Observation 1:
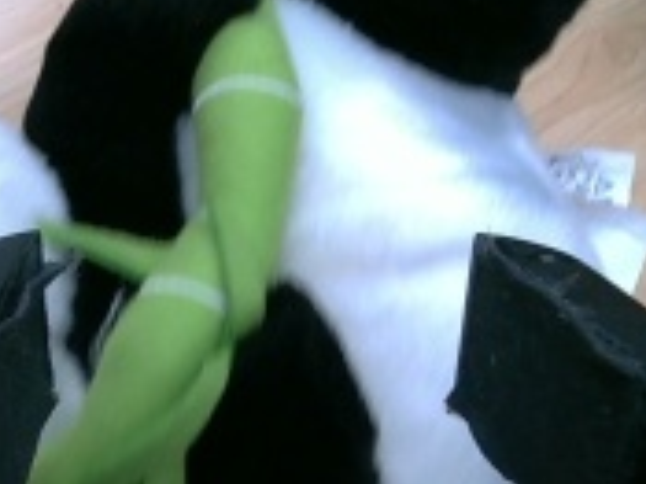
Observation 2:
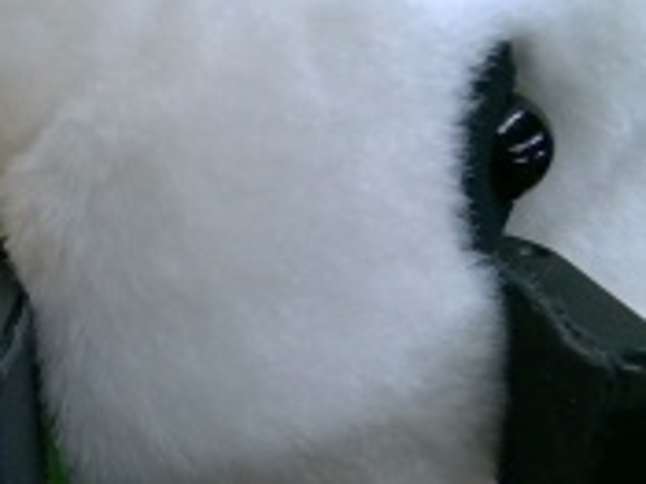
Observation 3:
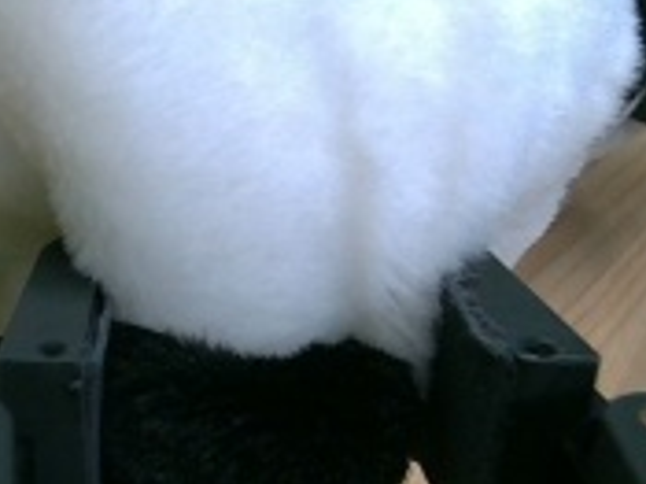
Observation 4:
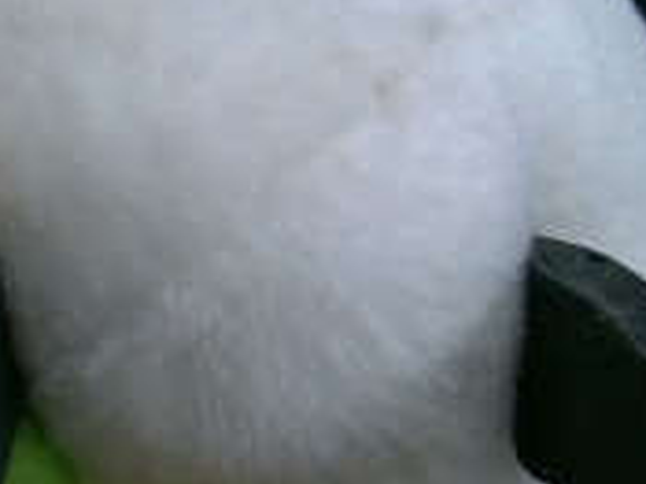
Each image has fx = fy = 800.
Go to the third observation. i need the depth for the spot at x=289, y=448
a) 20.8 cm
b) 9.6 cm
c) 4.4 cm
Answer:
b)
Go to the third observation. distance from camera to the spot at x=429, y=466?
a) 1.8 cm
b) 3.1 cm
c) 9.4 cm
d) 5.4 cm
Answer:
c)
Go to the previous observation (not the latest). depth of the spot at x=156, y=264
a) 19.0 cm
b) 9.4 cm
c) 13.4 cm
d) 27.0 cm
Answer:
b)
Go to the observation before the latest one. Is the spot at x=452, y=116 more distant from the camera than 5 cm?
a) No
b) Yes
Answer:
b)
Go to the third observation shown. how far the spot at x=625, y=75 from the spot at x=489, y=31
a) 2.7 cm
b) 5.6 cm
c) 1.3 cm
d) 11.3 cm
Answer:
a)
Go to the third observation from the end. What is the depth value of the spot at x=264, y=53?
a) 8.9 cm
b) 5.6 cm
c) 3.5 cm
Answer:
a)
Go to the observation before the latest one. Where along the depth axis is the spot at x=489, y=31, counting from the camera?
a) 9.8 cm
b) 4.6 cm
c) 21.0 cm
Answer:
a)
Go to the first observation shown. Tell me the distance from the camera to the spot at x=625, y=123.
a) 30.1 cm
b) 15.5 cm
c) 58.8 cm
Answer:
a)
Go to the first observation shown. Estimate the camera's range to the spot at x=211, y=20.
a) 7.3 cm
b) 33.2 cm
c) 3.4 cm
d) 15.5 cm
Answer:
d)
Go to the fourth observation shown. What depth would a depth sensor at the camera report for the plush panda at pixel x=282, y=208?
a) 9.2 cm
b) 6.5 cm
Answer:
a)
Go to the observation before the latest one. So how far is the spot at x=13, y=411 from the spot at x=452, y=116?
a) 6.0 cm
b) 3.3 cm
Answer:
a)
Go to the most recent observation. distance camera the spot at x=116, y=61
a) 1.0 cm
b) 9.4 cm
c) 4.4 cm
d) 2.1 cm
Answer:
b)
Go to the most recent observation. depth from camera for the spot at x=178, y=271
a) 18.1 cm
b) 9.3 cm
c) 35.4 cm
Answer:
b)
